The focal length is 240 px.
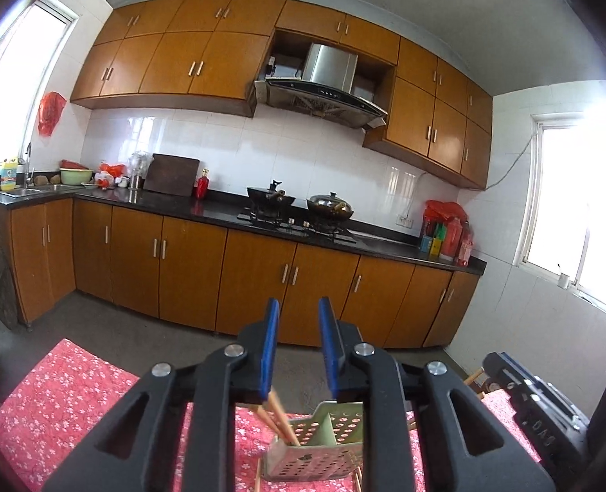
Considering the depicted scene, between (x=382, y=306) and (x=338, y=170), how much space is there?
1.076 m

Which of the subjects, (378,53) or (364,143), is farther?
(364,143)

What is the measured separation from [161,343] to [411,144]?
2100 millimetres

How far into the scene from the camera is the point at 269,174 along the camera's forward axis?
5.769 feet

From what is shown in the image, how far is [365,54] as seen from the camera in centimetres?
128.6

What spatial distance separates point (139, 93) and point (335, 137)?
1542 millimetres

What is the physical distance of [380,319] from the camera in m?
1.539

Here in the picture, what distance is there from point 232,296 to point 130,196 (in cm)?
95.6

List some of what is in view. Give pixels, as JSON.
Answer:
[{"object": "pale green perforated utensil holder", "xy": [315, 456]}, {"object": "red flowered tablecloth", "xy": [72, 405]}]

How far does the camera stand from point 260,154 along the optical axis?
1.712 m

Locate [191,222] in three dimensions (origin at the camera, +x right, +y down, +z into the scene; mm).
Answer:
(-603, -130, 1201)

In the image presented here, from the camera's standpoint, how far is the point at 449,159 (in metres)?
1.553

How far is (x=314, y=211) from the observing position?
1.550 m

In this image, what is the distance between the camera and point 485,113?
1496 mm

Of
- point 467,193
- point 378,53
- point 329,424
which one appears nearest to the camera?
point 329,424

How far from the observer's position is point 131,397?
48 millimetres

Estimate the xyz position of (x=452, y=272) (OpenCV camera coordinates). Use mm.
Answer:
(1119, 198, 1545)

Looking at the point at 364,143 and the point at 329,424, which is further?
the point at 364,143
